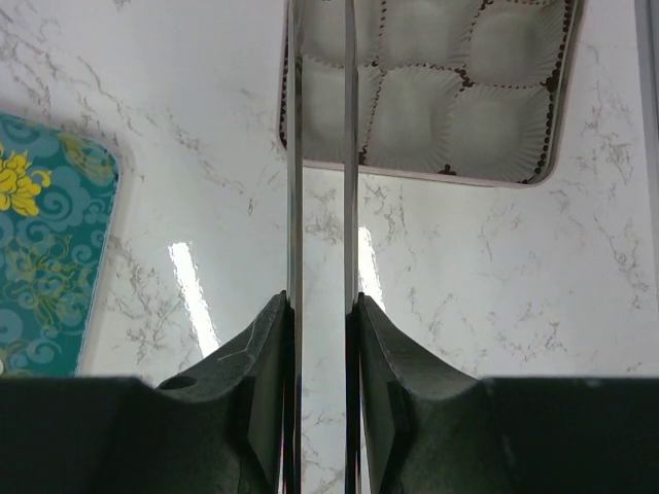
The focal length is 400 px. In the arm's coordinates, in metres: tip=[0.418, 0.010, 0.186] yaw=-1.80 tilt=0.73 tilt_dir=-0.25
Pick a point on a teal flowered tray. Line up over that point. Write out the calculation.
Teal flowered tray: at (58, 177)
Spot straight below the gripper: (321, 245)
Gap right in the image ~ -0.199 m
Gap up in the image ~ 0.055 m
Image right, in the arm's axes = (cos(yaw), sin(yaw)) = (cos(-1.80), sin(-1.80)) = (-0.227, -0.974)
Image up, in the arm's axes = (-sin(yaw), cos(yaw)) = (0.974, -0.227)
Move = gap right * image right + gap up * image up = -0.199 * (-0.227, -0.974) + 0.055 * (0.974, -0.227) = (0.099, 0.181) m
Goal = tip + move = (0.418, 0.010) + (0.099, 0.181) = (0.517, 0.191) m
Length of the move = sqrt(0.099**2 + 0.181**2) = 0.206 m
Lined up to begin with (within 0.02 m)? 0.206 >= 0.02, so no
